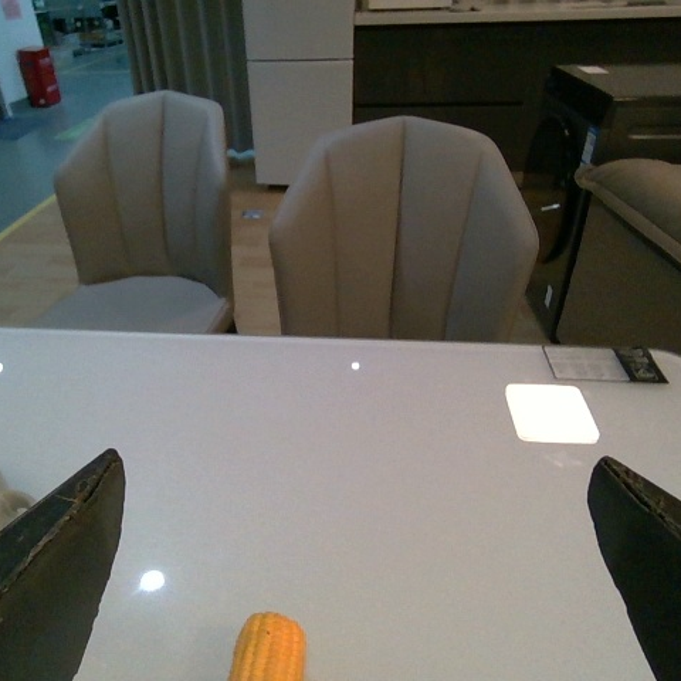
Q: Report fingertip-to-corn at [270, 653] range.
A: about 31.4 centimetres
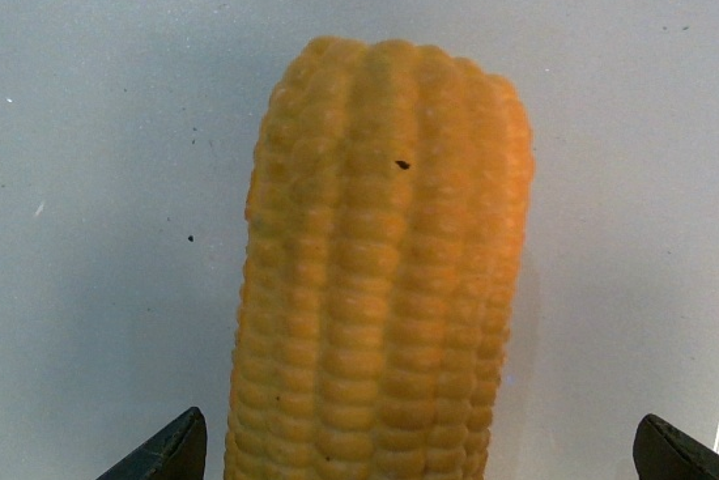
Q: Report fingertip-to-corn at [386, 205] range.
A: about 4.6 centimetres
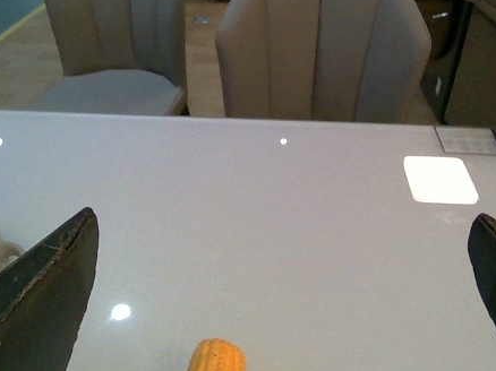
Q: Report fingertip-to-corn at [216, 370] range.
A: about 31.3 centimetres
